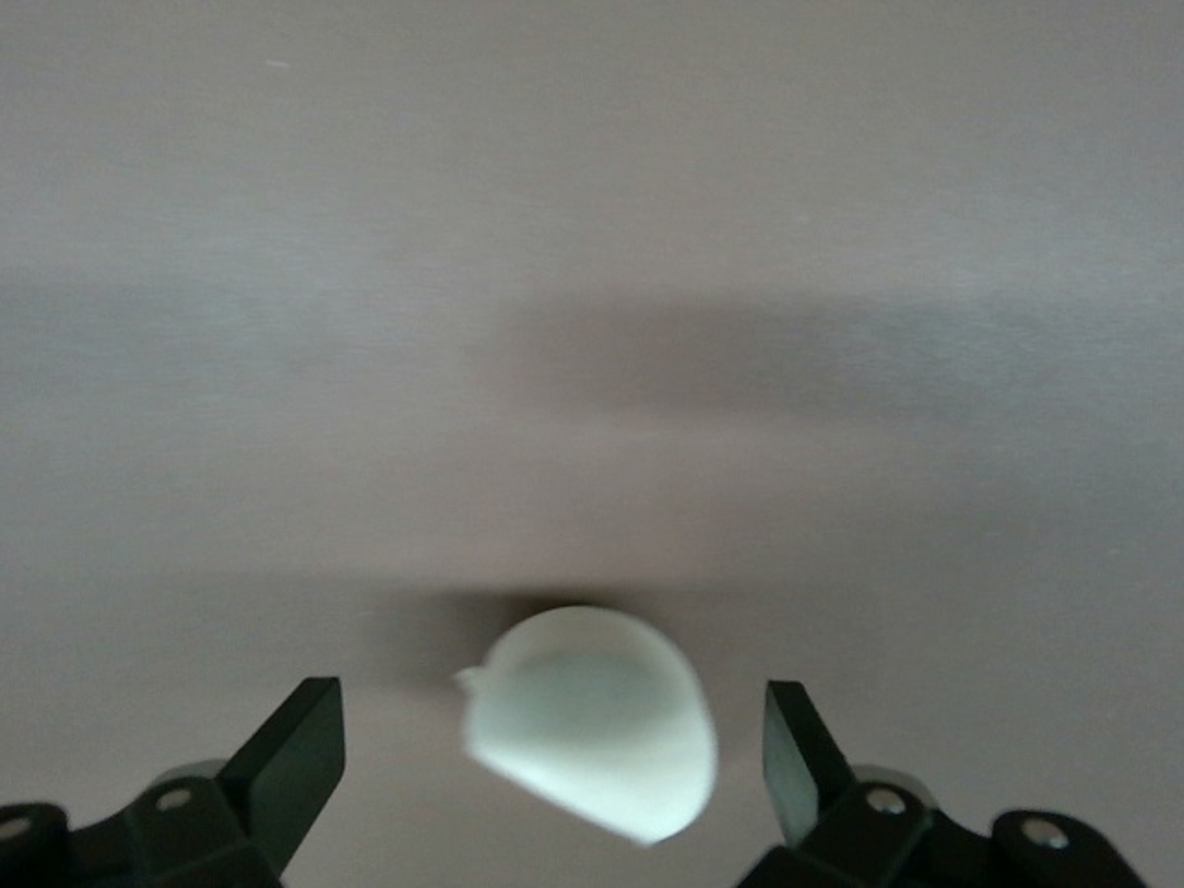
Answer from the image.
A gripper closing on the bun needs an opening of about 0.06 m.
